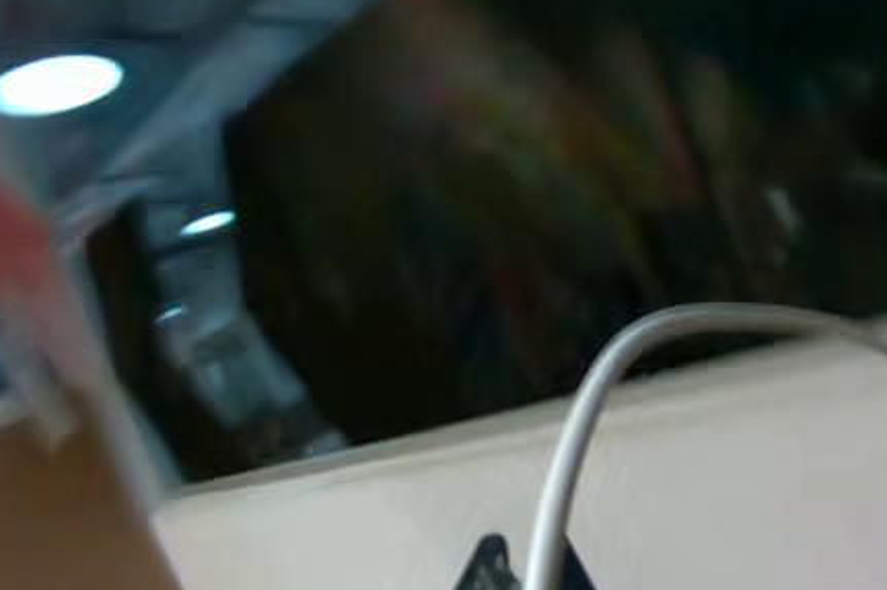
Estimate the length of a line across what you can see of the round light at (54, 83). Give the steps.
Actual size: about 8.0 cm
Endpoints: (49, 59), (60, 111)
Apparent size = sqrt((60 - 49)^2 + (111 - 59)^2) = 53 px
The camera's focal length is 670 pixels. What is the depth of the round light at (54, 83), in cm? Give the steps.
Depth = focal length * actual size / apparent size = 670 * 8.0 / 53 = 101.1 cm
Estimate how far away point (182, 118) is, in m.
0.94
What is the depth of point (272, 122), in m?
0.88
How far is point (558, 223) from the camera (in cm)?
75.6
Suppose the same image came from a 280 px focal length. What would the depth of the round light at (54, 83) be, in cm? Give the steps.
Depth = focal length * actual size / apparent size = 280 * 8.0 / 53 = 42.3 cm
